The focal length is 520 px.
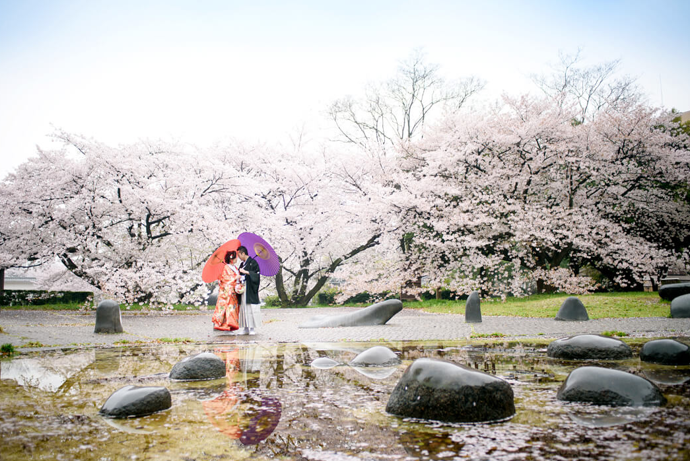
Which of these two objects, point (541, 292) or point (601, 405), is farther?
point (541, 292)

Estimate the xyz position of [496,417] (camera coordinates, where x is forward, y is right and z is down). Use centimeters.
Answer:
(419, 119, 148)

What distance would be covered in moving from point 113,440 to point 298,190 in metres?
21.5

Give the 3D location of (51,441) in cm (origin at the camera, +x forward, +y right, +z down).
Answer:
(365, -208, 149)

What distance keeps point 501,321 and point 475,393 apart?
10045mm

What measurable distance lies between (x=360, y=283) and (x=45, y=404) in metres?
18.7

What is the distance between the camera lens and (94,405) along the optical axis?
188 inches

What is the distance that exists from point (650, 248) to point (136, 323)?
62.1 feet

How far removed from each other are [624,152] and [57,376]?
21.7 m

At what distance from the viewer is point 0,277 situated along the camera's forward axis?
75.1ft

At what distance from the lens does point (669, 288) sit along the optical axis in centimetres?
1523

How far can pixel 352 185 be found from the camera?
82.1 ft

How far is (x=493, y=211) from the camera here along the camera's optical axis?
69.5 feet

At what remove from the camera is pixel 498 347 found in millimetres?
8683

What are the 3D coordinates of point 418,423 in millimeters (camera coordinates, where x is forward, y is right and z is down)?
(4191, 581, 1532)

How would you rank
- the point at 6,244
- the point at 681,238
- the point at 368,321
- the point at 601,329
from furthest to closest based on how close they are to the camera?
the point at 681,238, the point at 6,244, the point at 368,321, the point at 601,329

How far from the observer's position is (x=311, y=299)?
28562 millimetres

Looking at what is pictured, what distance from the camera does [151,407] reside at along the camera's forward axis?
4.52 meters

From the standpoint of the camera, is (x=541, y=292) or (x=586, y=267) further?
(x=586, y=267)

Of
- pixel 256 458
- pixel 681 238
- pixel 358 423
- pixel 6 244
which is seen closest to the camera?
pixel 256 458

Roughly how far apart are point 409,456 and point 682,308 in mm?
11913

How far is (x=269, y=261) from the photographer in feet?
44.5
